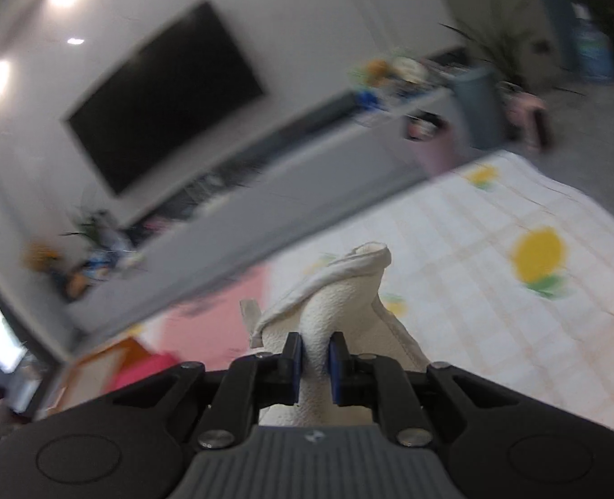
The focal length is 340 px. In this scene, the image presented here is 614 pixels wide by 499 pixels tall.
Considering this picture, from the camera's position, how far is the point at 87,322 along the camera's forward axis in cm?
223.9

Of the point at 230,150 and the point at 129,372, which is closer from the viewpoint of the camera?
the point at 129,372

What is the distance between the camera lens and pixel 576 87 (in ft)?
4.862

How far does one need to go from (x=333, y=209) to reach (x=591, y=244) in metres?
1.484

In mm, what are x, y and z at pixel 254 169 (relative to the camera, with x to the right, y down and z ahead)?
(-314, -472, 1958)

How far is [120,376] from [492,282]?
0.479 m

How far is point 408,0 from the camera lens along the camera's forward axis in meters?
1.444

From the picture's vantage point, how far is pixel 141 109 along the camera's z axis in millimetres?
1658

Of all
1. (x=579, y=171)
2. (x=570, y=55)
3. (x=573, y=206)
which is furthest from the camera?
(x=570, y=55)

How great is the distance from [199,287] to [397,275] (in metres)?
1.574

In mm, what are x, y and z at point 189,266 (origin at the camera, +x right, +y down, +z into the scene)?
(-721, 103, 1994)

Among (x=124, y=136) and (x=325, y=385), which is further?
(x=124, y=136)

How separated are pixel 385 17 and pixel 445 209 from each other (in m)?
1.586

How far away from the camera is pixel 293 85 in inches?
67.71

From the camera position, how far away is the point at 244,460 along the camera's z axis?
5.0 centimetres

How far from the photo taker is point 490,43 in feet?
4.919

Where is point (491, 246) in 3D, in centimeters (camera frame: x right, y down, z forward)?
(23.9, -0.6, 39.2)

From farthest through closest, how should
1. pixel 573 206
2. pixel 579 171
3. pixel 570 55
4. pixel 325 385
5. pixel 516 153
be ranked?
pixel 570 55, pixel 516 153, pixel 579 171, pixel 573 206, pixel 325 385

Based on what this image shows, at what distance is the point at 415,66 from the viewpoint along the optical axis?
5.184ft

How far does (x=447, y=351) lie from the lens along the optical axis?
0.315 meters

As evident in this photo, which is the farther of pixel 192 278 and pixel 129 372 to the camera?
pixel 192 278

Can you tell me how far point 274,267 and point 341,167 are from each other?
45.95 inches

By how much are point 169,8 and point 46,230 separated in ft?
6.235
